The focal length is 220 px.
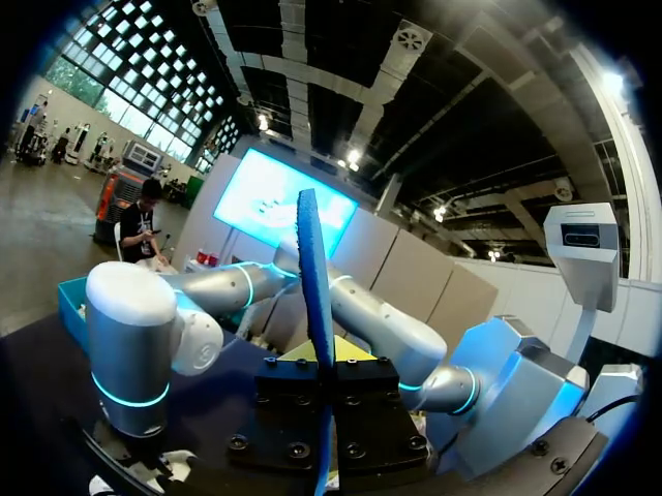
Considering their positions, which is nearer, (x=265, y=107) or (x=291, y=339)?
(x=291, y=339)

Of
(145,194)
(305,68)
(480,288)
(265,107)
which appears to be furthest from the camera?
(265,107)

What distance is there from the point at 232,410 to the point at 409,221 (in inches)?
309.24

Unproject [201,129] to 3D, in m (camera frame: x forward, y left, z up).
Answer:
(5.906, 4.565, 4.403)

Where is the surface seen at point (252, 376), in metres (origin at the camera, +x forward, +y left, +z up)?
(0.762, 0.315, -0.511)

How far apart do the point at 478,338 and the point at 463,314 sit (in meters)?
2.19

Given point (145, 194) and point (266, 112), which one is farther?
point (266, 112)

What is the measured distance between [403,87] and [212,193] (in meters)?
4.35

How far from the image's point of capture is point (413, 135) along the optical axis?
15.733ft

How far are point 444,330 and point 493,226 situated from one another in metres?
5.25

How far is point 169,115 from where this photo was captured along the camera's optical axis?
450.7 centimetres

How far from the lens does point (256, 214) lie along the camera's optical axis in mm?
1656

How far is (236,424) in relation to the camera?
473 mm

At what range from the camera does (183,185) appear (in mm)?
5482

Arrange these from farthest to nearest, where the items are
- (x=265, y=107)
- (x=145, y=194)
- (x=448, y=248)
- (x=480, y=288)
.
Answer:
1. (x=448, y=248)
2. (x=265, y=107)
3. (x=480, y=288)
4. (x=145, y=194)

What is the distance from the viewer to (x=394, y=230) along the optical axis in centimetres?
212.0

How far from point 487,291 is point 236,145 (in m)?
8.70

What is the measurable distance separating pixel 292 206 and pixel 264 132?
7.14 metres

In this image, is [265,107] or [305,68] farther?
[265,107]

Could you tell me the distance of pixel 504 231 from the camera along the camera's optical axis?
5.08 m

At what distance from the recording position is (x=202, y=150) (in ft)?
20.40

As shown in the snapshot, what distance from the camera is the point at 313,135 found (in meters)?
6.80

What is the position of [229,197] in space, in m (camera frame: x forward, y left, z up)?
(1.587, 0.802, 0.442)
